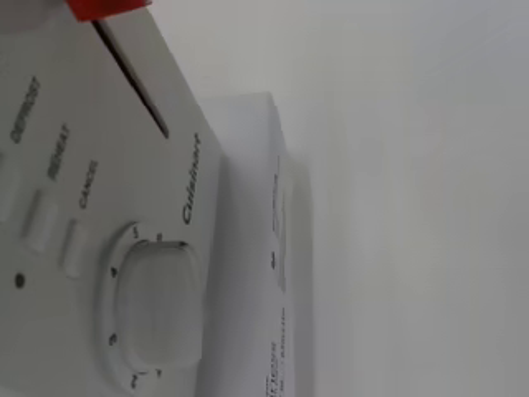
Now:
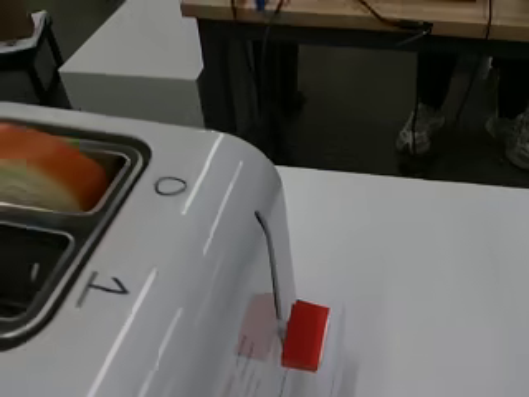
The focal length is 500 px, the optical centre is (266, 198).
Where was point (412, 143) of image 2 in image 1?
out of view
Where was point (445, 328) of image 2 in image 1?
[424, 114]
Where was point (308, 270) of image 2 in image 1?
[242, 91]
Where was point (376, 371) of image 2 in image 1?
[343, 186]
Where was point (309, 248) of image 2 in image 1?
[241, 65]
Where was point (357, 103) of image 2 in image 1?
out of view
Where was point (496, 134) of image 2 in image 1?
out of view
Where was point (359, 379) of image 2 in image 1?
[323, 201]
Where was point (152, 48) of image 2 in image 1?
out of view
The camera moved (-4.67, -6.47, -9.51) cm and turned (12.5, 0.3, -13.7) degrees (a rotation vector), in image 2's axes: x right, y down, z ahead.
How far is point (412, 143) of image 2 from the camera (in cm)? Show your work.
Same point in image 1: out of view, so can't triangulate
Estimated depth ≈ 179.9 cm
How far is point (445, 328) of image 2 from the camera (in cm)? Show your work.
Same point in image 1: (424, 114)
Lens distortion: small
Without the rotation = (424, 114) rotated by (-12.5, -0.3, 13.7) degrees = (423, 262)
Shift in y = 262 - 328 = -66 px
Pixels from centre = 262 - 198 = 64 px
Depth = (focal length × move down - pixels from centre × move ahead) / shift = (500 × (-6.47) - 64 × (-9.51)) / (-66) = (-3235 - (-608.64)) / (-66) = -2626.36 / (-66) = 39.8 cm
